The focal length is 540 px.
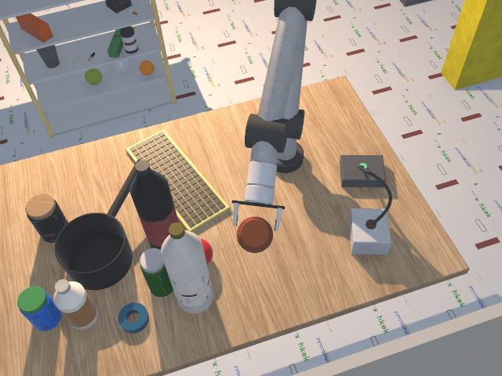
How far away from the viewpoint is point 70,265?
1.37 m

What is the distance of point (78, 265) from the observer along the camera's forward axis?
1368mm

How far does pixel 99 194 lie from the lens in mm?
1503

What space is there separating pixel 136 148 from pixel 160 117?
3.634 feet

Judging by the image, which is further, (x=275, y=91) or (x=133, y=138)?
(x=133, y=138)

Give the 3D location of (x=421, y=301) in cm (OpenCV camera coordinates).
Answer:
(64.3, 43.0, 203.1)

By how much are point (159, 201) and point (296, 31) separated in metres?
0.49

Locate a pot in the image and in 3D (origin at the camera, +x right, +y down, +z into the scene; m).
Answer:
(96, 246), at (-0.400, 0.152, 1.399)

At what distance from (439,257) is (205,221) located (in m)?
0.60

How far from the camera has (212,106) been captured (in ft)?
8.81

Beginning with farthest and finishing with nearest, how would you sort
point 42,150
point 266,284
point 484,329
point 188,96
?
point 188,96 > point 42,150 > point 266,284 > point 484,329

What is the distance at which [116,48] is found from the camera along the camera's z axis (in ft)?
7.82

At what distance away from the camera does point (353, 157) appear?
4.930ft

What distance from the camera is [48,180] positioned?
1.54 meters

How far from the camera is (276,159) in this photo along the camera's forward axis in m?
1.22

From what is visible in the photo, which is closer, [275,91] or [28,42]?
[275,91]

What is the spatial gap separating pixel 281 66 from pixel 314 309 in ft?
1.87

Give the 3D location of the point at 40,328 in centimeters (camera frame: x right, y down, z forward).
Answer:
(-49.0, 32.7, 125.3)

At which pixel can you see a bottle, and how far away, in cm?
(74,304), 117.9 cm
